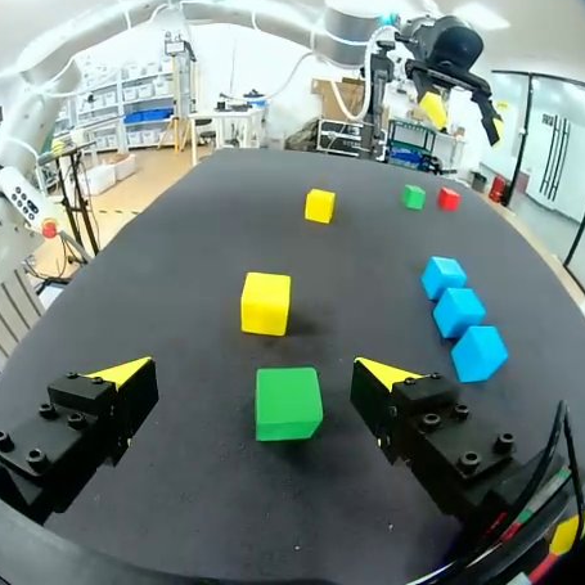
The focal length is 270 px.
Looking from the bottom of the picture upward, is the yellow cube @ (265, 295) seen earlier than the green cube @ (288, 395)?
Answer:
no
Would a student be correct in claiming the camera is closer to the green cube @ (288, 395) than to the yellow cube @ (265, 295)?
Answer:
yes
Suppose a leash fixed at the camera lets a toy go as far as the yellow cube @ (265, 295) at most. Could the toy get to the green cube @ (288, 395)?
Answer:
yes
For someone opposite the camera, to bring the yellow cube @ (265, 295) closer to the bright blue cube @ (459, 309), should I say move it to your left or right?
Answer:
left
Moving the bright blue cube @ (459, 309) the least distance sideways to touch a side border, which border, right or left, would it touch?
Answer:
right
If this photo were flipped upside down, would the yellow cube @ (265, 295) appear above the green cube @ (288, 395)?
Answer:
no
